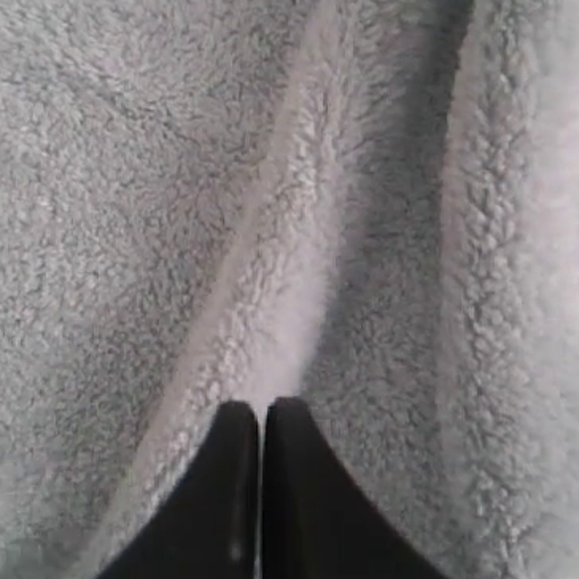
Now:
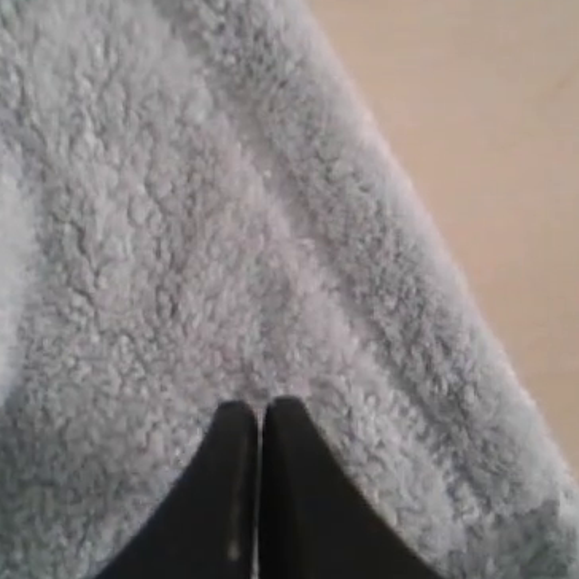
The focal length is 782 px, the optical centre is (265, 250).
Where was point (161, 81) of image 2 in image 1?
out of view
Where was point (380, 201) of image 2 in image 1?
out of view
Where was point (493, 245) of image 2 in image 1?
out of view
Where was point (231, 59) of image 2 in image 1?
out of view
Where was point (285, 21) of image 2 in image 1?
out of view
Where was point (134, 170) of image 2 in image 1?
out of view
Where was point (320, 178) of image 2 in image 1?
out of view
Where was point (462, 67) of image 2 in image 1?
out of view
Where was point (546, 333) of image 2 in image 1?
out of view
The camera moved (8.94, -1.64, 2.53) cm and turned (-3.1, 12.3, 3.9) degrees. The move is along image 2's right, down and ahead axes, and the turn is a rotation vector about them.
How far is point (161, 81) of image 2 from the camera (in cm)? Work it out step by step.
In image 1: out of view, so can't triangulate
Depth by eye: about 13.6 cm
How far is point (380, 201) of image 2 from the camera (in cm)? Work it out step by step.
In image 1: out of view, so can't triangulate
Depth by eye: about 13.5 cm
